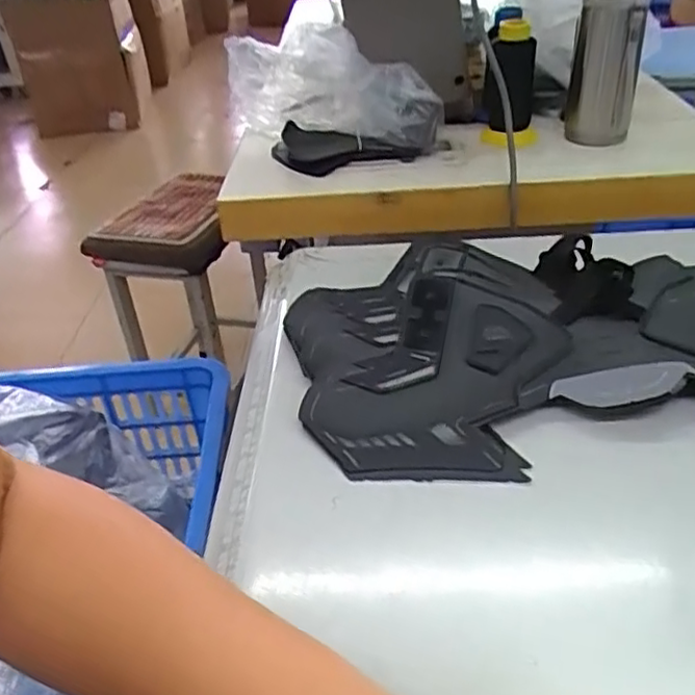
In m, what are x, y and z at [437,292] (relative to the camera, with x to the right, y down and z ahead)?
(0.068, -0.042, 0.523)

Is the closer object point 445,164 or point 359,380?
point 359,380

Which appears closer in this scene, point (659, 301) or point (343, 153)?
point (659, 301)

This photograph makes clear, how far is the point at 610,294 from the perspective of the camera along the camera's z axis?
19.96 inches

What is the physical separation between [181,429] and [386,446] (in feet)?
1.42

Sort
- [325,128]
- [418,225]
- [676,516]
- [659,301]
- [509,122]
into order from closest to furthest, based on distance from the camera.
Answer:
[676,516] → [659,301] → [509,122] → [418,225] → [325,128]

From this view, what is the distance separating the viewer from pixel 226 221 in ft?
2.29

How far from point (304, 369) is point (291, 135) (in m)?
0.39

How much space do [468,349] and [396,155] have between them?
0.33m

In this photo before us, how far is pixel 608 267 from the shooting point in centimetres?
51.7

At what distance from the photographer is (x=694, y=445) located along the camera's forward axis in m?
0.44

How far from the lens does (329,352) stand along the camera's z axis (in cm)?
51.4

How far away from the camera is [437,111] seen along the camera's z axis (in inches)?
28.44

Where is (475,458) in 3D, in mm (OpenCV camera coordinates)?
(80, 69, 426)

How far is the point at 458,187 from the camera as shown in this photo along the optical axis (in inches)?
26.95

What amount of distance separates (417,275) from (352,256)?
0.379 ft

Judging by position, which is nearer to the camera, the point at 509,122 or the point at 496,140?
the point at 509,122

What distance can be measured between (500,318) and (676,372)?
0.12 meters

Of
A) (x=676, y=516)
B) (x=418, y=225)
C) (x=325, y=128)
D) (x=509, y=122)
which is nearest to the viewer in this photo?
(x=676, y=516)

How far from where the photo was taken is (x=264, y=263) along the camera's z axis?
4.651 ft

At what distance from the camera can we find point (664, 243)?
2.168 feet

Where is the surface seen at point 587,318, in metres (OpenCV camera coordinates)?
(0.170, -0.020, 0.488)

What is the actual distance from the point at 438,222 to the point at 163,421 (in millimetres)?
386
